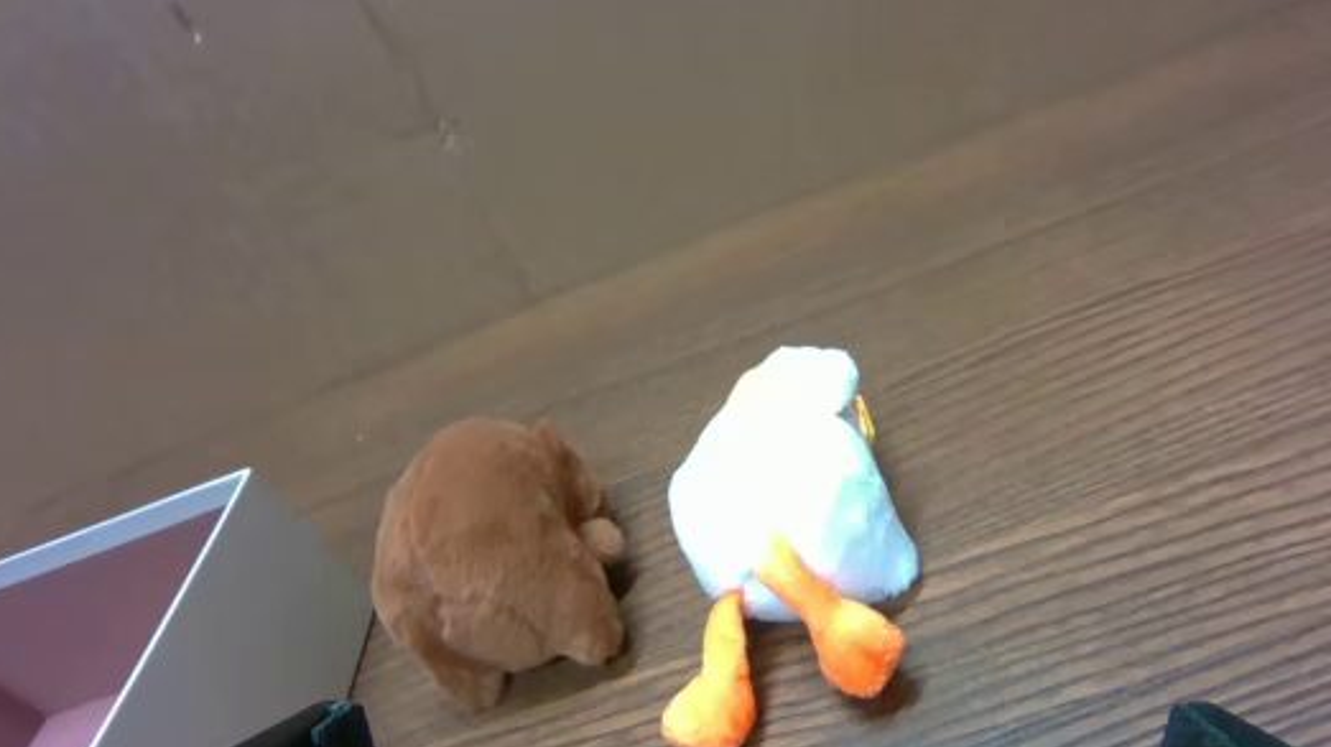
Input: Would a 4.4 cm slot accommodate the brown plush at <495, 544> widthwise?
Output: no
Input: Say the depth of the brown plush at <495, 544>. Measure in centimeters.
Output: approximately 28.8 cm
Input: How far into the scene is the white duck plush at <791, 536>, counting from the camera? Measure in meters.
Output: approximately 0.270 m
